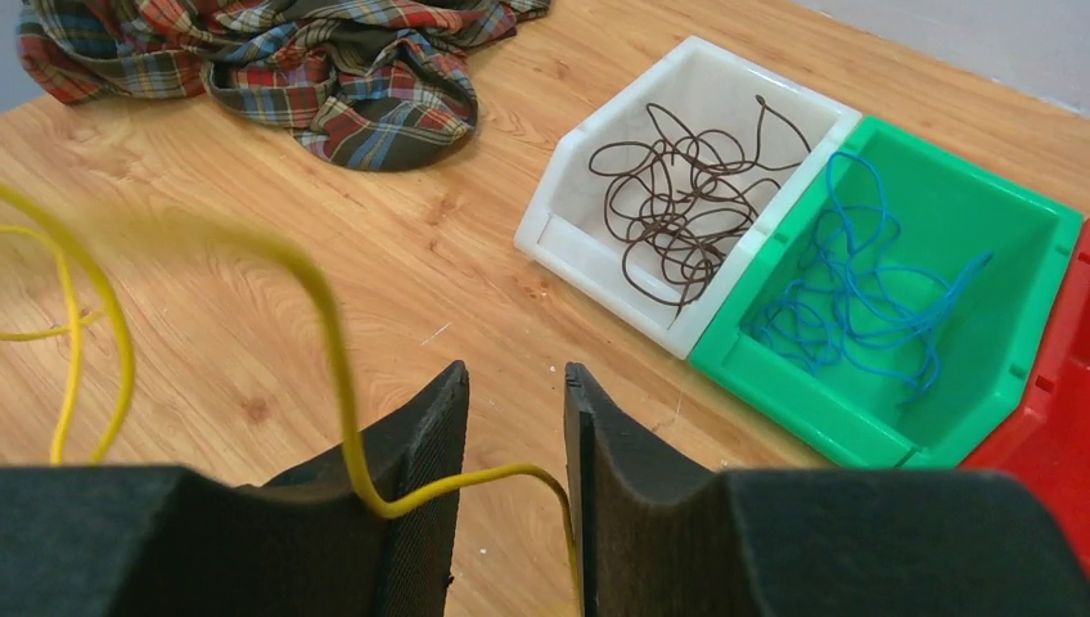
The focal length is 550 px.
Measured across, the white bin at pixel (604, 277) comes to 4.7 inches.
